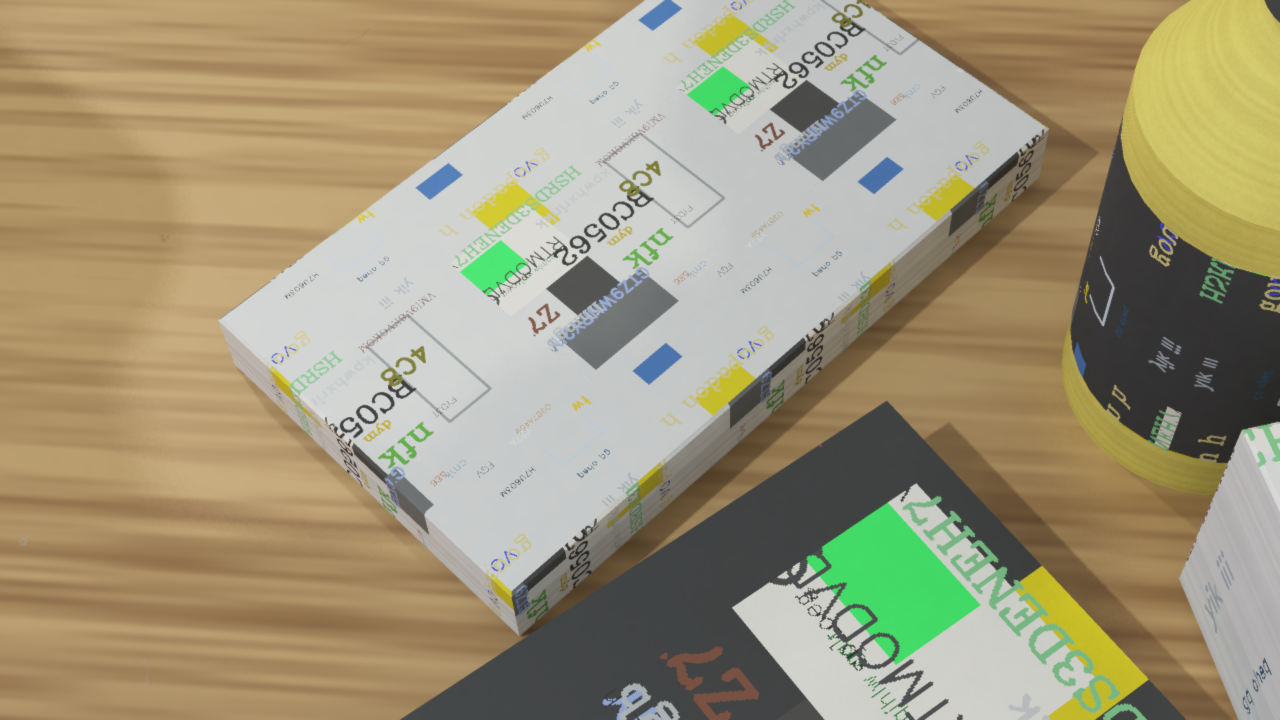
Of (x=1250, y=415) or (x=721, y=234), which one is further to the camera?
(x=721, y=234)

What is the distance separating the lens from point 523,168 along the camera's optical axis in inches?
19.38

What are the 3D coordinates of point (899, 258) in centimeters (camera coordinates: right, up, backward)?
(6.2, 2.4, -47.4)

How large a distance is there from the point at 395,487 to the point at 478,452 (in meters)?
0.020

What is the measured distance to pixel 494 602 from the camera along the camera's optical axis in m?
0.443

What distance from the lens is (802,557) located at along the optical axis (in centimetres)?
43.0

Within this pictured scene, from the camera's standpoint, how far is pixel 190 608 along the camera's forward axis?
0.453 m

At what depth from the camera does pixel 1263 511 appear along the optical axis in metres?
0.390

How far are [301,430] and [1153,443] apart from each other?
200 millimetres

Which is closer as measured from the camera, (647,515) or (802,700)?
(802,700)

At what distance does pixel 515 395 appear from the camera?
0.456m

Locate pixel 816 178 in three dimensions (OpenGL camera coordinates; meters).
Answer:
(0.043, 0.045, -0.487)

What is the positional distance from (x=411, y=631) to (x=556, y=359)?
7.1 centimetres

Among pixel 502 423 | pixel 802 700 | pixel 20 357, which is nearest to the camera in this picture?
pixel 802 700

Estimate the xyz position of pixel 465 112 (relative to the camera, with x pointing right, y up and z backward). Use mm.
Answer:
(-47, 66, -531)

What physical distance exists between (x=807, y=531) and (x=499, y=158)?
0.423 feet

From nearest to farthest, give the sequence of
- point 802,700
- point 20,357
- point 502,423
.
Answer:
point 802,700, point 502,423, point 20,357

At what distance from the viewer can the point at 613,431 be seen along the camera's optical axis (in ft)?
1.475

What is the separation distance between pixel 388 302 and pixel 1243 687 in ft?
0.696

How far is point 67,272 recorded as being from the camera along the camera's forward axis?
0.506 metres

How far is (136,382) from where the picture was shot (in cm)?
48.7

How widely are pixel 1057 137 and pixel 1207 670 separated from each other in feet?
0.499

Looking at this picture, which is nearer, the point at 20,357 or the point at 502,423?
the point at 502,423
